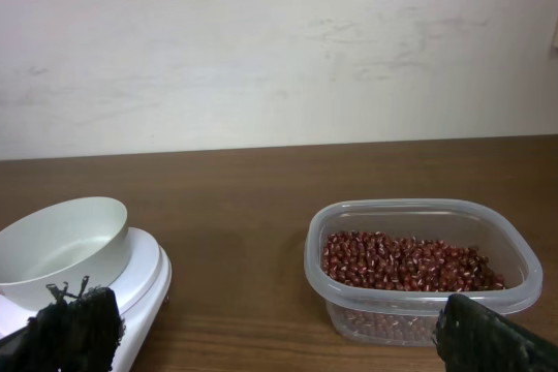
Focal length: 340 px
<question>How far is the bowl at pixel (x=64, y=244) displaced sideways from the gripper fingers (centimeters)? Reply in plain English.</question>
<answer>The side-to-side move that centers the gripper on the bowl at pixel (x=64, y=244) is 22.7 centimeters left.</answer>
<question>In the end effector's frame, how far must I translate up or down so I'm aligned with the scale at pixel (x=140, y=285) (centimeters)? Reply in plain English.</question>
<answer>The gripper's vertical error to the scale at pixel (x=140, y=285), expressed in its own frame, is 13.5 centimeters down.</answer>
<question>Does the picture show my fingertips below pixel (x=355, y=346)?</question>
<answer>No.</answer>
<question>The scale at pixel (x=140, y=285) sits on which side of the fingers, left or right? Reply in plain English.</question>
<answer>With the gripper as reference, the scale at pixel (x=140, y=285) sits to the left.</answer>
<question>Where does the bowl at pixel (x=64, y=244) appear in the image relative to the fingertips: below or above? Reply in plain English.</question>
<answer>In the image, the bowl at pixel (x=64, y=244) is above the fingertips.</answer>
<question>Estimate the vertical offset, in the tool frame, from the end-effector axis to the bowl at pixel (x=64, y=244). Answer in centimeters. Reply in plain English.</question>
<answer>The up/down offset of the bowl at pixel (x=64, y=244) from the tool axis, in the tool frame, is 12.7 centimeters down.</answer>
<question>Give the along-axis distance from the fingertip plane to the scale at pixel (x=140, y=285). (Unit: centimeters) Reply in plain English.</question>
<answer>The forward offset of the scale at pixel (x=140, y=285) from the gripper's fingertips along the gripper's axis is 16.2 centimeters.</answer>
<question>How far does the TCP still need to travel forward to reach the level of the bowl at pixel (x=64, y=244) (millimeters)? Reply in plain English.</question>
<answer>The forward offset of the bowl at pixel (x=64, y=244) from the gripper's fingertips along the gripper's axis is 213 millimeters.</answer>
